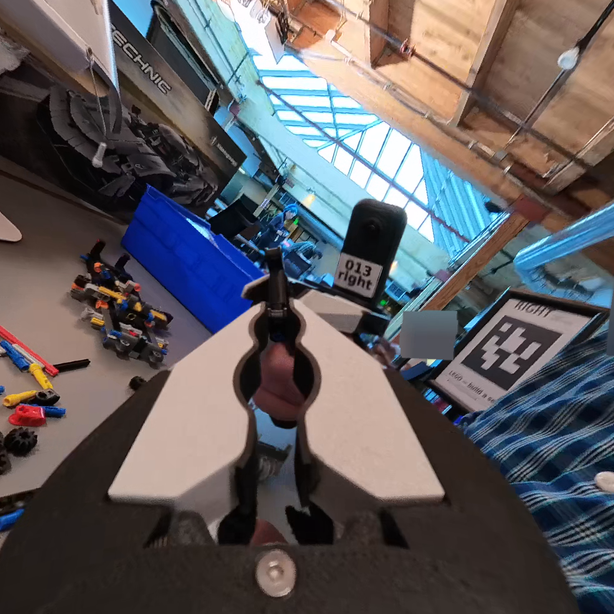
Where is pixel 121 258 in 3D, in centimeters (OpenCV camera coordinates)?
(-24.6, -5.9, 42.6)

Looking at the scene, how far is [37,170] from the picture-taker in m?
0.505

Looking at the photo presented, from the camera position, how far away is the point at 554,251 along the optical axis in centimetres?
360.5

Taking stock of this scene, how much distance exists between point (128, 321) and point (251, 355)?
0.271 m

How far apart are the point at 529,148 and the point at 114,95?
4.572m

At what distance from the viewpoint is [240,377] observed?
0.091 meters

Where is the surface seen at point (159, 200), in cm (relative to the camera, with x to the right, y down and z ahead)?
(-22.6, -15.3, 50.2)

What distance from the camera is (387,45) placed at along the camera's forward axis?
4.350m

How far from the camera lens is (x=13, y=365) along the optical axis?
187mm

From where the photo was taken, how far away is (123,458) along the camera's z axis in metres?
0.064

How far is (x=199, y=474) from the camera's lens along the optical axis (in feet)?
0.202

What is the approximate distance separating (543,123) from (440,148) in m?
0.949

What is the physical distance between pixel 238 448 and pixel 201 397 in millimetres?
19

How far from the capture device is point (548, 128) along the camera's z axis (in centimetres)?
370.0

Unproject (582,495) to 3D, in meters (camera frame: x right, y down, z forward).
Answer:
(0.157, 0.112, 0.200)

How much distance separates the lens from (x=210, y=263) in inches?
19.06

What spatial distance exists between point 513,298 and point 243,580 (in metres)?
0.942
